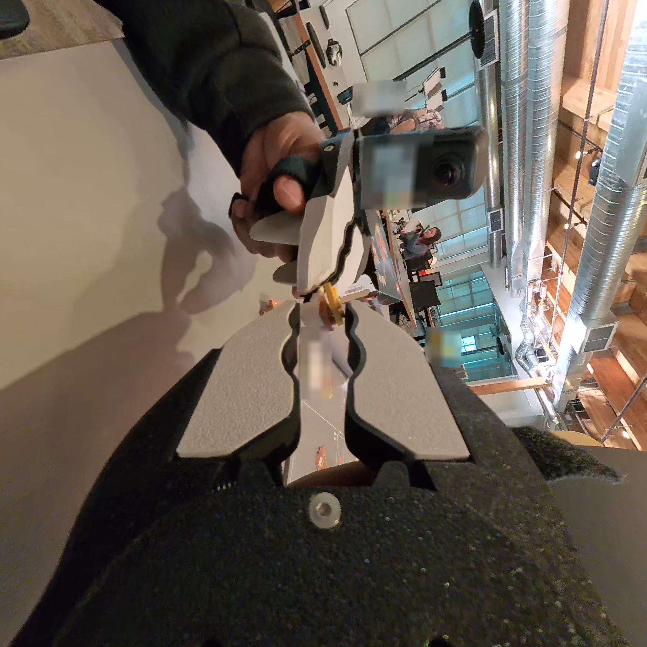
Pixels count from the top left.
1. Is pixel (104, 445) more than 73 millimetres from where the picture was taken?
yes
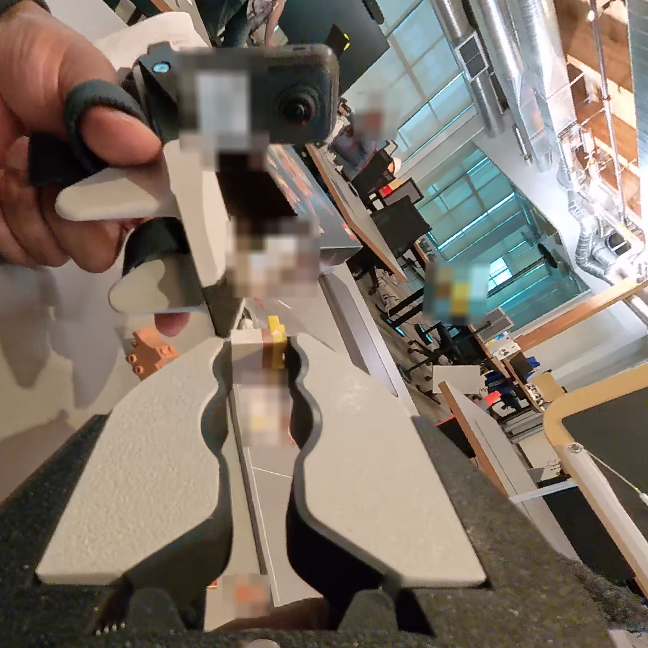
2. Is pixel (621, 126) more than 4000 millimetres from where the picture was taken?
yes
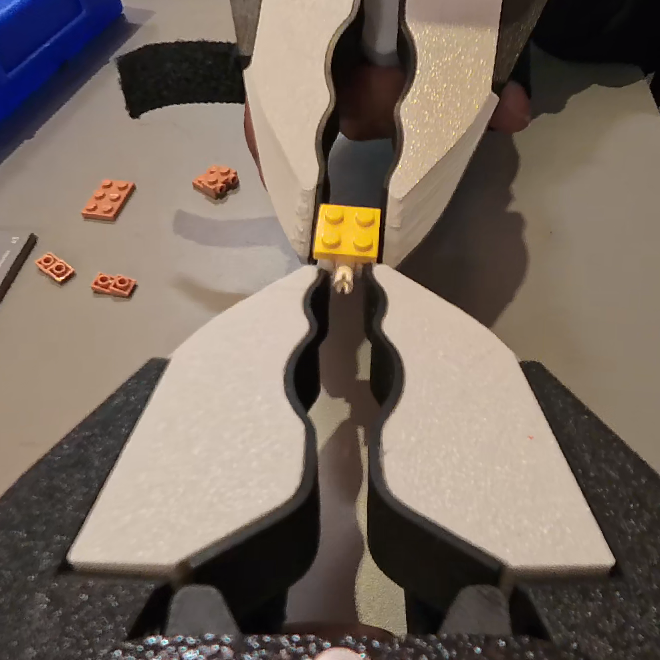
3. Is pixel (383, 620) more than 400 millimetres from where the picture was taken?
no
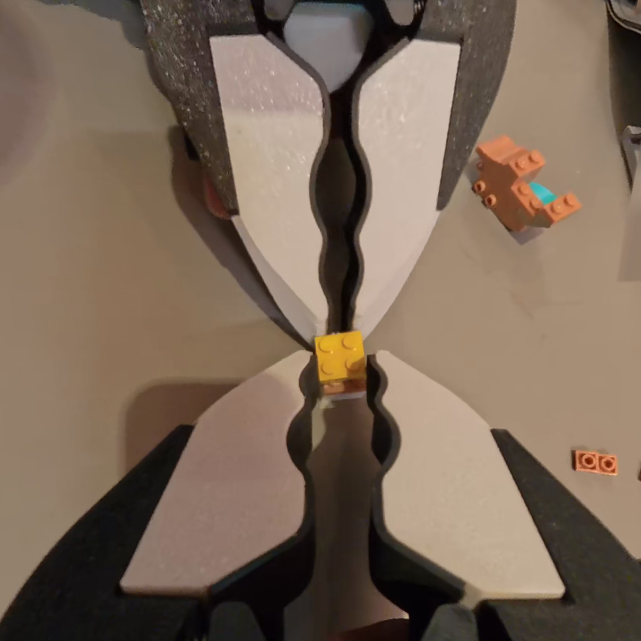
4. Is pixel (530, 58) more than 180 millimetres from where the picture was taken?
yes
